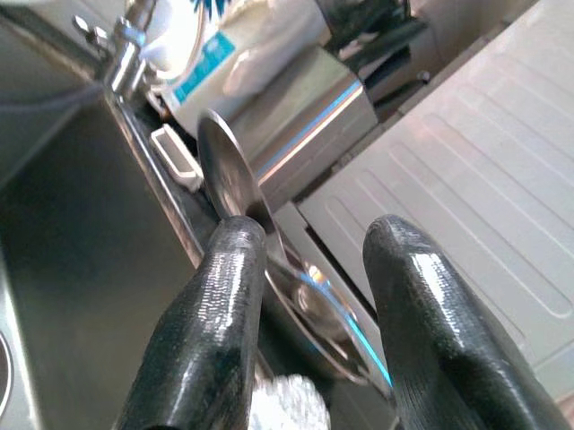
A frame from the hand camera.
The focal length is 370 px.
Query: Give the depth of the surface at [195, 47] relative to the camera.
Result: Around 14.0 in.
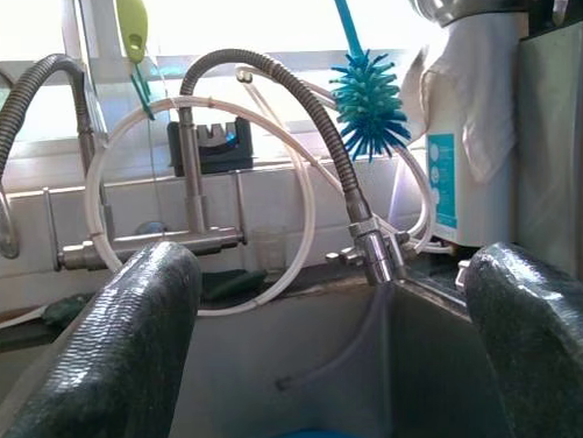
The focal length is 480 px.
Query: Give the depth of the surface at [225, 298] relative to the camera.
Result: Around 18.3 in.
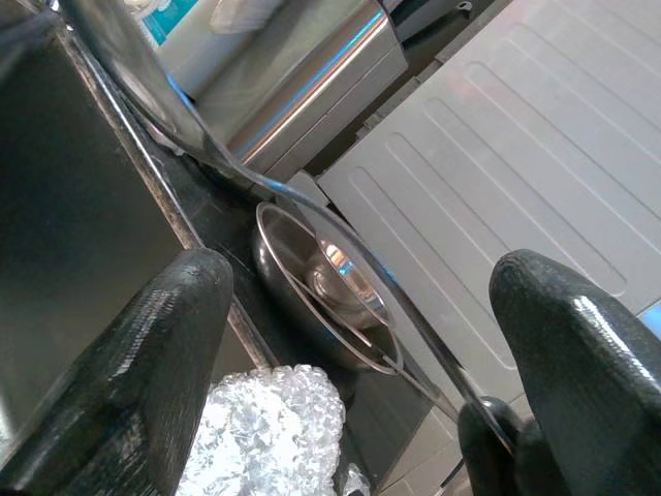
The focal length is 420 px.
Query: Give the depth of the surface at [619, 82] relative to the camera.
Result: Around 22.1 in.
